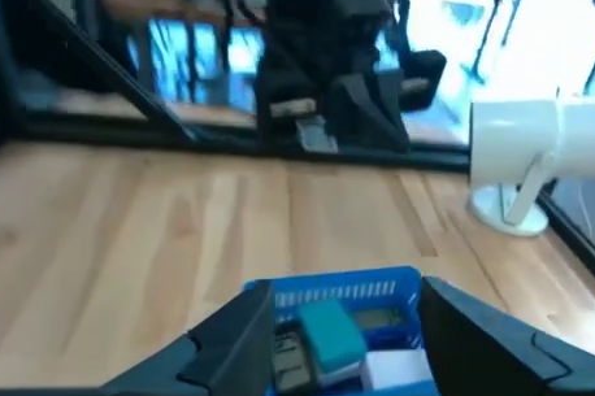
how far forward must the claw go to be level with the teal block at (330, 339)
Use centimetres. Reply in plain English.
The teal block at (330, 339) is 16.9 centimeters ahead.
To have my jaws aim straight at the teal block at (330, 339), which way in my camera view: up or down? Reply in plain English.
The gripper should go down.
